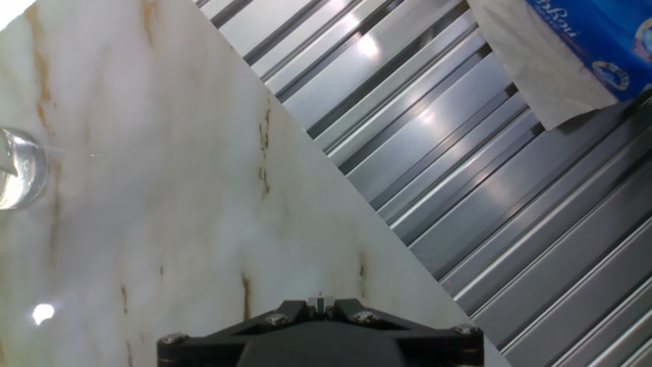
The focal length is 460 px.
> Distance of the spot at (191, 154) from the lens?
37.6 cm.
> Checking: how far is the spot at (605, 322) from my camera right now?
39.1 cm.
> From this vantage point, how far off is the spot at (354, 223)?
38.2 cm.
